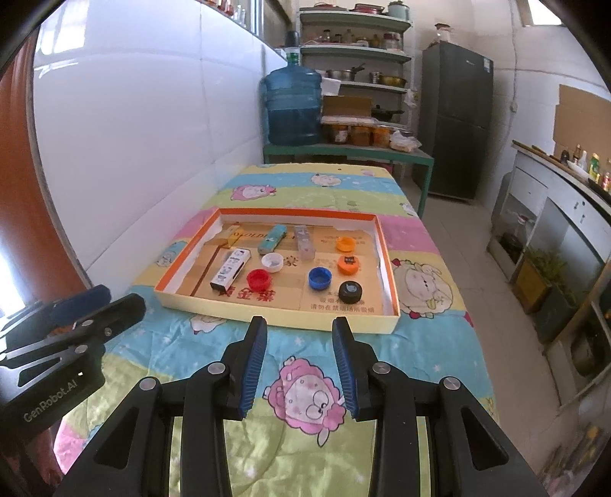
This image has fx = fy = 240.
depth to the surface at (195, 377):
7 centimetres
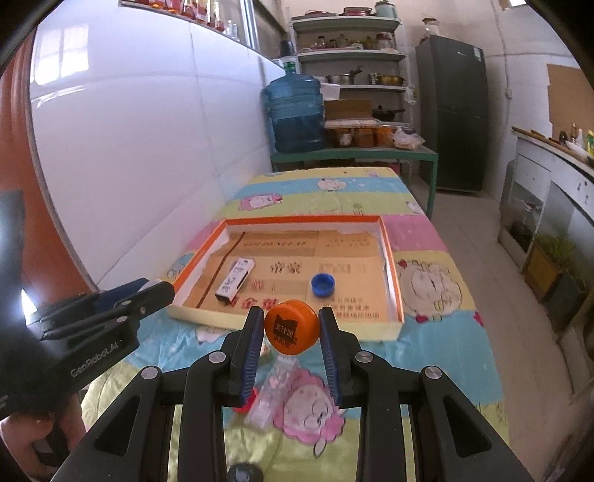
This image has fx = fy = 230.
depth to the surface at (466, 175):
158 centimetres
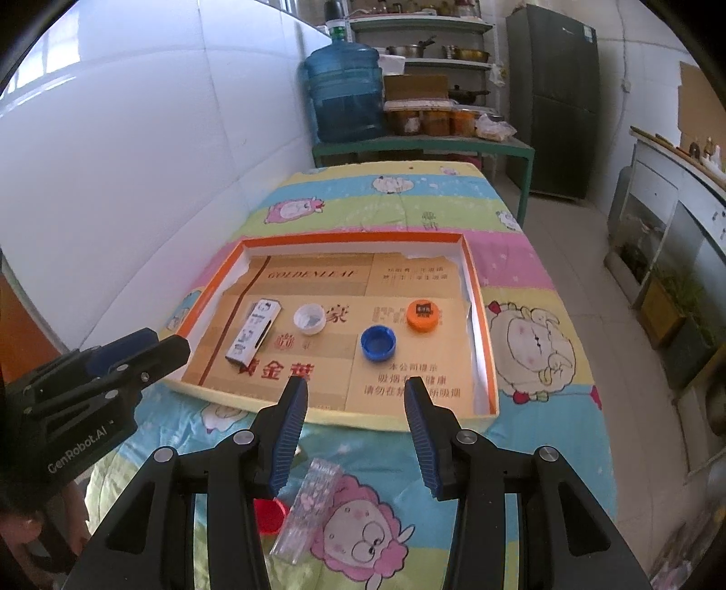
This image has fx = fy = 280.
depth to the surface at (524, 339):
24 centimetres
